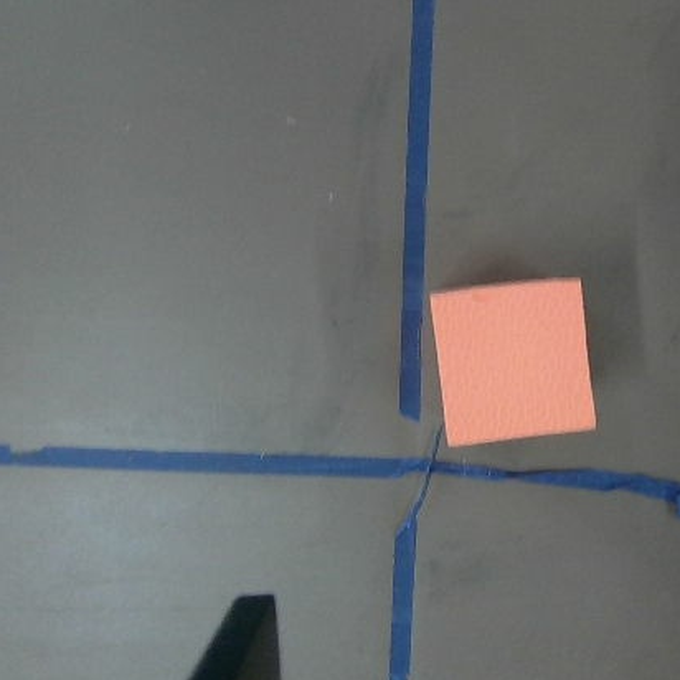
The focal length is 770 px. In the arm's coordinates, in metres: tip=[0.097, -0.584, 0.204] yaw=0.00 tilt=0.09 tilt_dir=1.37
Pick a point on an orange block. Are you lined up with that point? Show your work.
Orange block: pixel (509, 339)
Going straight down, the gripper lands at: (471, 450)
Error right in the image ~ 0.013 m
Error up in the image ~ 0.053 m
Image right, in the arm's axes = (cos(yaw), sin(yaw)) = (cos(0.00), sin(0.00)) = (1.000, 0.000)
Image up, in the arm's axes = (-sin(yaw), cos(yaw)) = (0.000, 1.000)
Move = error right * image right + error up * image up = 0.013 * (1.000, 0.000) + 0.053 * (0.000, 1.000) = (0.013, 0.053) m
Goal = tip + move = (0.097, -0.584) + (0.013, 0.053) = (0.110, -0.531) m
Distance to move = sqrt(0.013**2 + 0.053**2) = 0.055 m
Lined up (within 0.02 m)? 0.055 >= 0.02, so no
